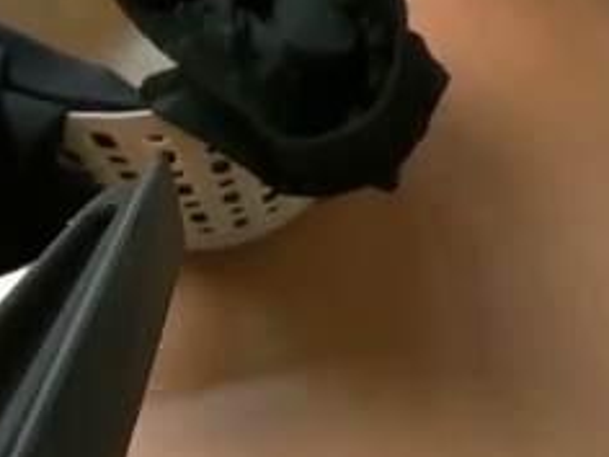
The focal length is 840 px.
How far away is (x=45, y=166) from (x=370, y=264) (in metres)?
0.33

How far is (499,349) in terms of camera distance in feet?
2.47

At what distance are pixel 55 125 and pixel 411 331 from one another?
1.199ft

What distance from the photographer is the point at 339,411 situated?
0.73 meters

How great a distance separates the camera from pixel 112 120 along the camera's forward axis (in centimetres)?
55.5

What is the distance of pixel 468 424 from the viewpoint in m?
0.73

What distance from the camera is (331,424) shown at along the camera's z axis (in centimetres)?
73.0

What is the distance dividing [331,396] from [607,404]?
0.819 feet

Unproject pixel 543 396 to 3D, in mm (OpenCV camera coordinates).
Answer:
(216, 152, 734)

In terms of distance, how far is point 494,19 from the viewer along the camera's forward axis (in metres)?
0.91

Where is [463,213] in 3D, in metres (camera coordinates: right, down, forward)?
(0.157, -0.015, 0.812)

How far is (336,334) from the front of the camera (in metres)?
0.77

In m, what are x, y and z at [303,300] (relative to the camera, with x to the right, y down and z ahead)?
(0.002, 0.067, 0.781)

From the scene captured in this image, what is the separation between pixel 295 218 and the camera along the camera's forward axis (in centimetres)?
81.6

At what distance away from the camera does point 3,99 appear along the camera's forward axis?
1.766ft
